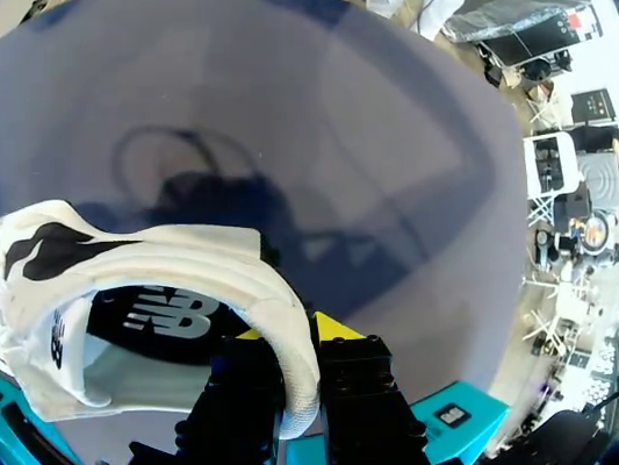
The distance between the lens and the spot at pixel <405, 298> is 29.3 cm.
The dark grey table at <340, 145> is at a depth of 25.1 cm.
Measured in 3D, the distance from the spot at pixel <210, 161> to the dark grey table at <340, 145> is 13.5 cm.
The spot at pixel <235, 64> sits 20.6 cm from the camera.
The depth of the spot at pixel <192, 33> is 18.4 cm.
